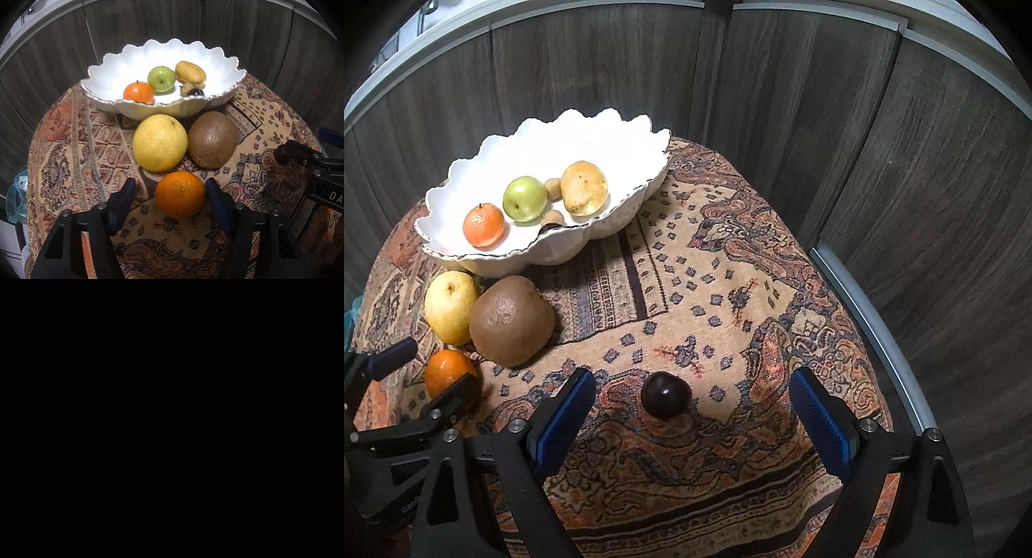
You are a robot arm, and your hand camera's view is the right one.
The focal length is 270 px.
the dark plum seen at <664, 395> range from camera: 14.1 cm.
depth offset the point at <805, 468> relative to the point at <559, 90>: -21.8 cm.
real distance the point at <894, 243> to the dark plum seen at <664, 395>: 27.8 cm.
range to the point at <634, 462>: 13.2 cm.
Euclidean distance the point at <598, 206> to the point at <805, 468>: 26.6 cm.
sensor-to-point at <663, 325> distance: 18.7 cm.
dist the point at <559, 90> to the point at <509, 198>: 32.8 cm.
